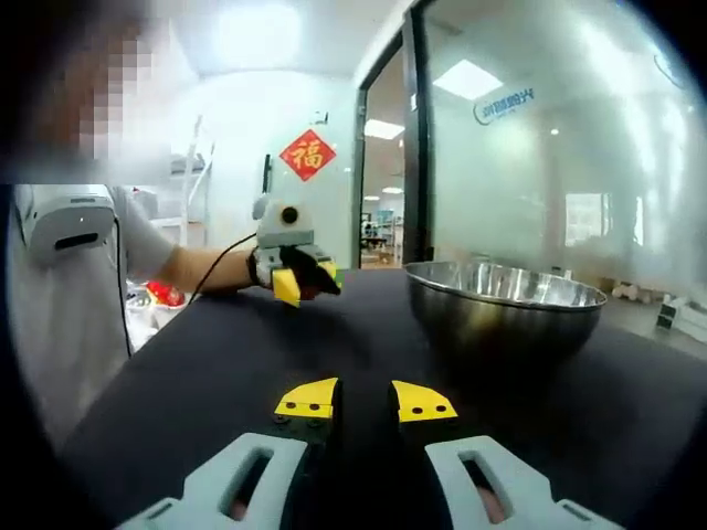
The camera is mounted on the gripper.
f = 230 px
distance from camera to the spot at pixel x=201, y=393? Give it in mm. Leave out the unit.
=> 130
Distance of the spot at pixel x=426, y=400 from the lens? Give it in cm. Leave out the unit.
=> 8
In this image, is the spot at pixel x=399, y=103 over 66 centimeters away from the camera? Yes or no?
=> Yes
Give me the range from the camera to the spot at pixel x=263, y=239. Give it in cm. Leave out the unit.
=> 29
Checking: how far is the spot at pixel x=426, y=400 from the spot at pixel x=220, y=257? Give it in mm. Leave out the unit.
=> 408
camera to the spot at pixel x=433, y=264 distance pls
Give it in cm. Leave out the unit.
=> 25
